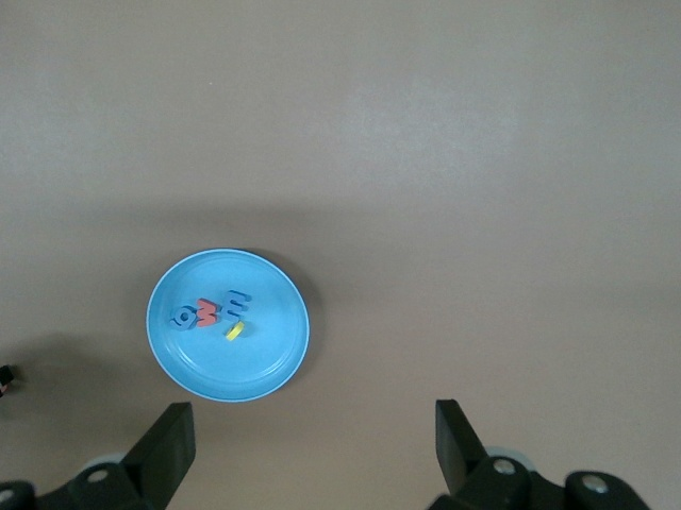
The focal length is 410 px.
Q1. Quick one: depth of the spot at pixel (368, 426), in centimeters?
A1. About 55.3 cm from the camera.

Q2. Work out how far the spot at pixel (488, 166) is from the camera's viewpoint. Measure in centimeters.
A2. Roughly 48.4 cm.

Q3. depth of the spot at pixel (491, 400) relative to the spot at pixel (514, 27), how much more
Measure in centimeters.
A3. My estimate is 8.9 cm.

Q4. Checking: how far is the spot at pixel (234, 39) from my camera right now, in centimeters?
A4. It's roughly 45.8 cm from the lens.

Q5. What's the 3D distance the spot at pixel (514, 27) to the spot at pixel (491, 400), in centimeters?
A5. Looks like 45.6 cm.

Q6. Camera distance of the spot at pixel (321, 33), in centimeters?
A6. Somewhere near 45.7 cm.

